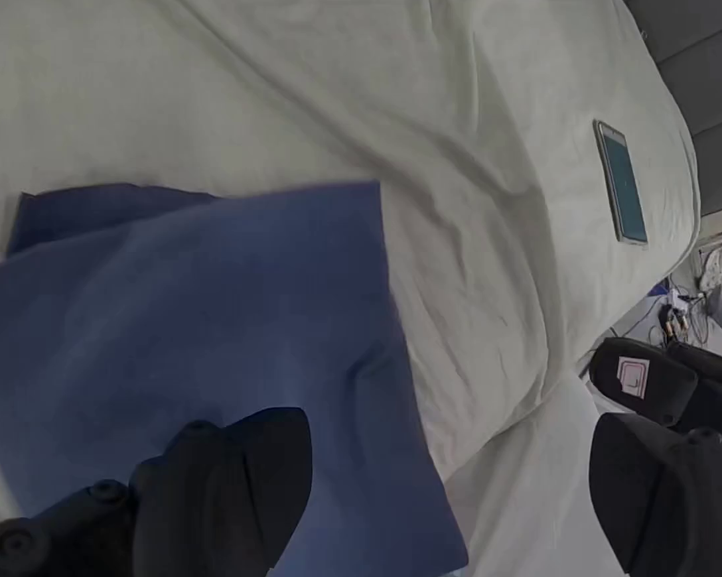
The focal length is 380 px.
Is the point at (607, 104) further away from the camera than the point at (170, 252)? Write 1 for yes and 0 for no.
1
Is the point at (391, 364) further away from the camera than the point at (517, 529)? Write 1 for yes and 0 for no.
0
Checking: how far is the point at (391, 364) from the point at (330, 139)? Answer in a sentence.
It's about 142 mm.
